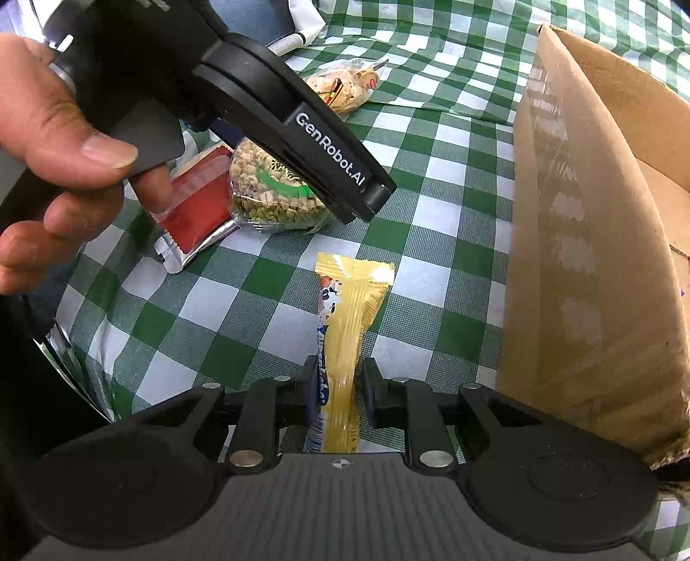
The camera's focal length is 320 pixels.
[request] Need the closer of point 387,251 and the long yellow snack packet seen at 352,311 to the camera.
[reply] The long yellow snack packet seen at 352,311.
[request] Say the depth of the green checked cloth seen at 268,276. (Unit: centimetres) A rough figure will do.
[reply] 20 cm.
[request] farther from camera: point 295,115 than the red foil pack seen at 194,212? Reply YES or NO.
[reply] NO.
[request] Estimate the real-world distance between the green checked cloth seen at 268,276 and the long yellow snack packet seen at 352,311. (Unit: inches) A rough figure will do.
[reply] 4 in.
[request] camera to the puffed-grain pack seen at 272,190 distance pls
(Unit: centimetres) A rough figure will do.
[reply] 19 cm.
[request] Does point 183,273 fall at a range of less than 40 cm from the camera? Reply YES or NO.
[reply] YES.
